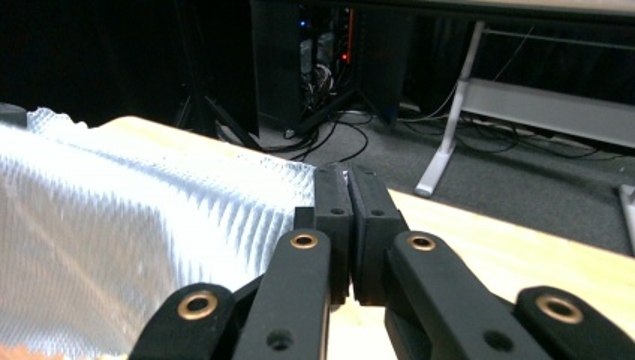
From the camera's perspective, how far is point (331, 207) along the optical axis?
83 millimetres

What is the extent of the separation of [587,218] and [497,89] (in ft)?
1.956

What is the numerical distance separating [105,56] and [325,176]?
4.385 ft

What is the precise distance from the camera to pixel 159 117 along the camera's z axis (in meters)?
1.358

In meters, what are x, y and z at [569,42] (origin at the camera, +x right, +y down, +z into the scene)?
(1.068, -0.578, 1.364)

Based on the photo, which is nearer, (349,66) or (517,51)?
(517,51)

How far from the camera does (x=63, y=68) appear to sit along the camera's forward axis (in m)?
1.044

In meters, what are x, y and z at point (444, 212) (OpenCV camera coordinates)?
(0.141, 0.036, 0.360)

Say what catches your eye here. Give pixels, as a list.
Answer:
- cloth (113, 225)

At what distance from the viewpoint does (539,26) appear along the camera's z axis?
706 mm

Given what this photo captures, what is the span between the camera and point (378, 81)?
162.1cm

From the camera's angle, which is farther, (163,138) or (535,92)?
(535,92)

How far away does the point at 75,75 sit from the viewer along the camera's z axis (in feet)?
3.539

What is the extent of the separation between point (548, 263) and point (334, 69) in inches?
65.73

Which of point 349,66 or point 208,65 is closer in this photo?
point 208,65

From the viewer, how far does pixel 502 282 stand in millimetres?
287

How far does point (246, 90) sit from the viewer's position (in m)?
1.405

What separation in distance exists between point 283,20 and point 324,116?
1.841 ft
